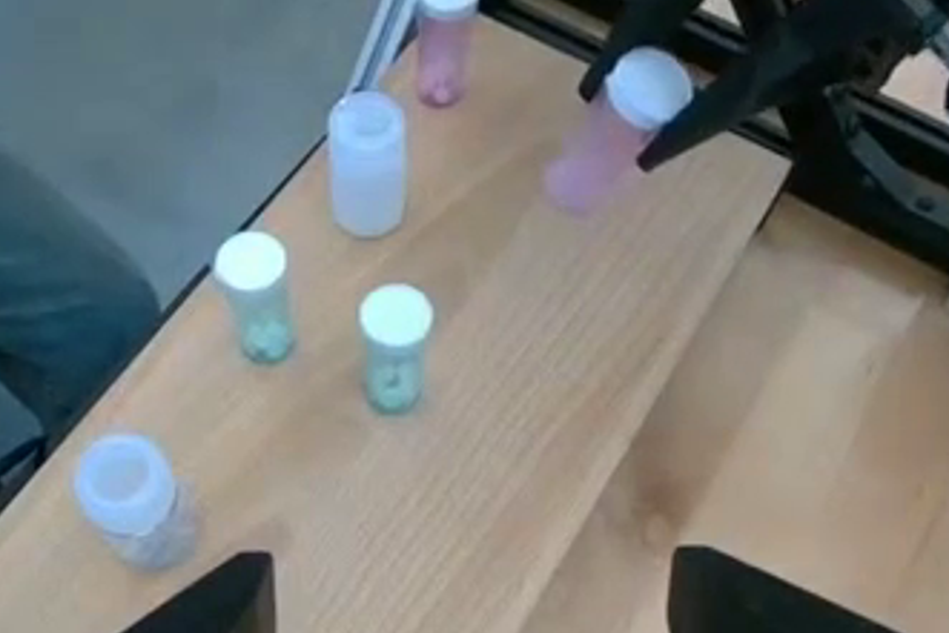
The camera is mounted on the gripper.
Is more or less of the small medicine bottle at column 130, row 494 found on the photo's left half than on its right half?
More.
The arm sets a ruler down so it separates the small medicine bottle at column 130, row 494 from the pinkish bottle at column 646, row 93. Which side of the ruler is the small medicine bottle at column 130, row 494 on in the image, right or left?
Left.
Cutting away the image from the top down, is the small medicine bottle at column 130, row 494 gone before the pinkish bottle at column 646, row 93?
No.
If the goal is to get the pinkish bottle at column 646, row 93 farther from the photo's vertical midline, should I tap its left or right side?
Left.
